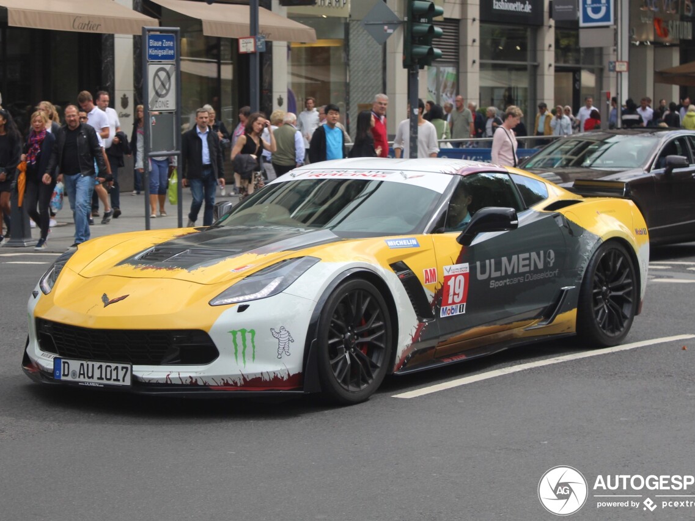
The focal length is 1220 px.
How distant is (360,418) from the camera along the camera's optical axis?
20.7 feet

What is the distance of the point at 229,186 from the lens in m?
26.7

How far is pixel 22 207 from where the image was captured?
51.8 ft

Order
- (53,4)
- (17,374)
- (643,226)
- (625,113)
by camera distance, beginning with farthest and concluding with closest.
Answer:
(625,113), (53,4), (643,226), (17,374)

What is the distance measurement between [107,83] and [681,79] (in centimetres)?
1850

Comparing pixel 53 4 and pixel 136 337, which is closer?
pixel 136 337

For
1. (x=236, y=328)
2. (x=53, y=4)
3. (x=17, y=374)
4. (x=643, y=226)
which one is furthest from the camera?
(x=53, y=4)

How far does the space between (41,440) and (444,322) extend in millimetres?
2505

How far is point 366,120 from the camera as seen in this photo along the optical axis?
54.7 feet

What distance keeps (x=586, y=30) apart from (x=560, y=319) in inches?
651

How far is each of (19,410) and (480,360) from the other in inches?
122

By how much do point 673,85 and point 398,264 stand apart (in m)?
43.8

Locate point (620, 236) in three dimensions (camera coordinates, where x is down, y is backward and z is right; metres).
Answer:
(-0.17, -8.61, 1.93)

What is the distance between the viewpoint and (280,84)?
28.8 meters

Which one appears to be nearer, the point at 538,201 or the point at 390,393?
the point at 390,393

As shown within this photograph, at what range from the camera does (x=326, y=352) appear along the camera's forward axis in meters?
6.32

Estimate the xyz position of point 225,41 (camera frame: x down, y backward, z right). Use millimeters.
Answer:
(-5045, -28040, -2819)

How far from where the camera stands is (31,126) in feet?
50.9

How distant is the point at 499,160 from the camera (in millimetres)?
16346

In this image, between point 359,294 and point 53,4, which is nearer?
point 359,294

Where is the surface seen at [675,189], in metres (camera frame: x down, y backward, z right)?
(-0.84, -14.52, 3.90)

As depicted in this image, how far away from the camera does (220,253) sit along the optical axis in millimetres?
6701

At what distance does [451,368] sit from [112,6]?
17.4 m
